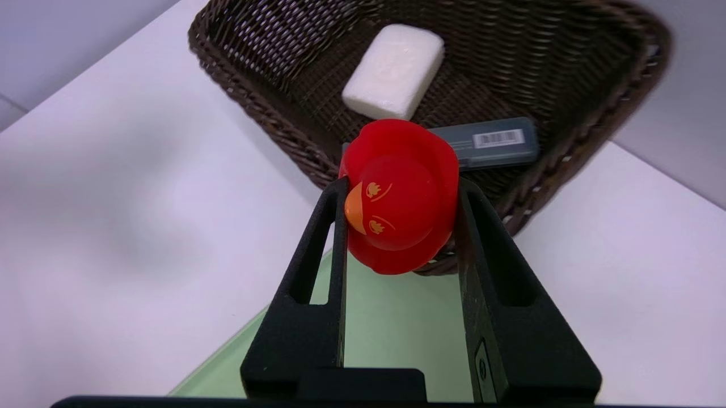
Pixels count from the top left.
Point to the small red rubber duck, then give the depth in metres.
[400, 195], 0.096 meters
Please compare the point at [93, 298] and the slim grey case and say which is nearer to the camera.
the slim grey case
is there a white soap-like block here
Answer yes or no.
yes
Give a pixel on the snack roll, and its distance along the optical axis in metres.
snack roll not visible
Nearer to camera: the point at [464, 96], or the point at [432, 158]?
the point at [432, 158]
